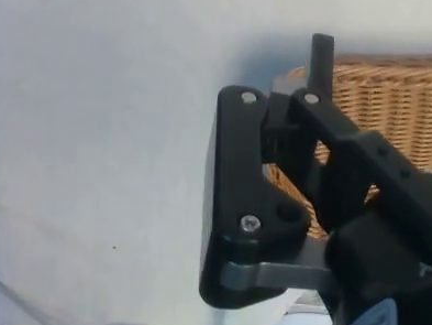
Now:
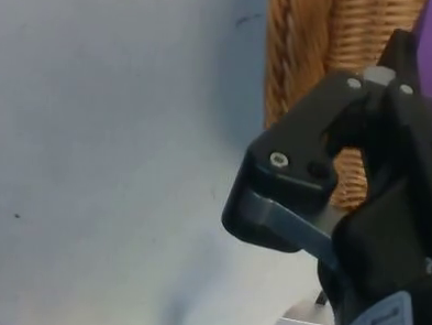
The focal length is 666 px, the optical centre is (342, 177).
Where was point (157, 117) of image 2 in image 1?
[204, 190]
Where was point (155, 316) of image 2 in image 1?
[207, 307]
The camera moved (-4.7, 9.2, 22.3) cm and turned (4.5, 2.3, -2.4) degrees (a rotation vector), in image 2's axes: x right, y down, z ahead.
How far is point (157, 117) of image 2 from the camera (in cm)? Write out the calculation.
Match in image 1: (204, 190)
Lens distortion: small
Corrected for the turn = (204, 190) rotated by (-4.5, -2.3, 2.4) degrees = (174, 236)
Parallax in y = 236 - 117 = 119 px
Pixels from centre = 236 - 177 = 59 px
Depth = (focal length * move down - pixels from centre * move ahead) / parallax = (666 * 9.2 - 59 * 22.3) / 119 = (6127.2 - 1315.7) / 119 = 4811.5 / 119 = 40.4 cm
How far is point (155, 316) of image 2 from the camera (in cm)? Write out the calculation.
Match in image 1: (207, 307)
Lens distortion: small
Corrected for the turn = (207, 307) rotated by (-4.5, -2.3, 2.4) degrees = (170, 357)
Parallax in y = 357 - 316 = 41 px
Pixels from centre = 357 - 177 = 180 px
Depth = (focal length * move down - pixels from centre * move ahead) / parallax = (666 * 9.2 - 180 * 22.3) / 41 = (6127.2 - 4014) / 41 = 2113.2 / 41 = 51.5 cm
